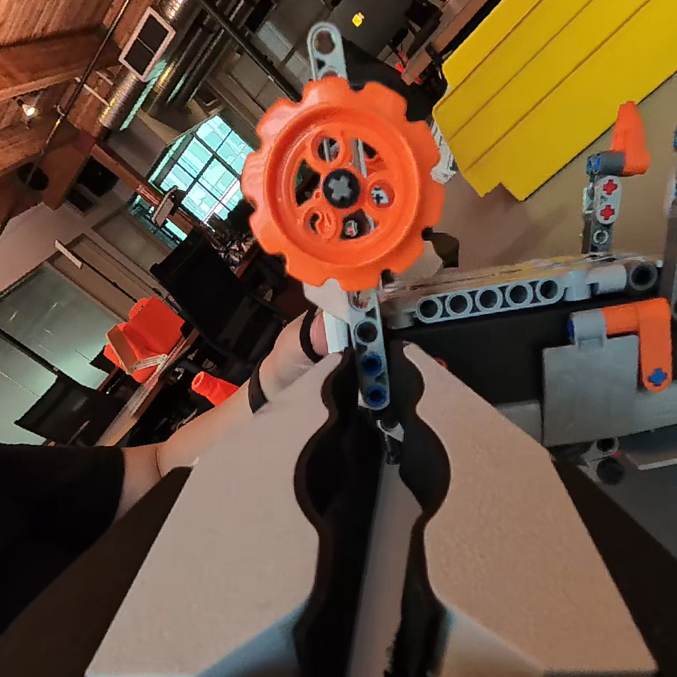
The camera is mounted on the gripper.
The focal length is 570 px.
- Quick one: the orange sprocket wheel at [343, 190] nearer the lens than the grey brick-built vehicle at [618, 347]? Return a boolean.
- True
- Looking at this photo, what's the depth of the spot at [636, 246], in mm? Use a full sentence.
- The estimated depth of the spot at [636, 246] from the camera is 287 millimetres.
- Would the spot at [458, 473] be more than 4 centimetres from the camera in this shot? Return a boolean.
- True
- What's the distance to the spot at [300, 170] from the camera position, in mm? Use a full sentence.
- The estimated depth of the spot at [300, 170] from the camera is 117 millimetres.
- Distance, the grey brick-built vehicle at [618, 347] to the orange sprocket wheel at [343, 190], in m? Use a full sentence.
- The 3D distance between the grey brick-built vehicle at [618, 347] and the orange sprocket wheel at [343, 190] comes to 0.081 metres.
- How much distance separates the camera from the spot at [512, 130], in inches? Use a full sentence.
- The spot at [512, 130] appears at a camera distance of 17.0 inches.
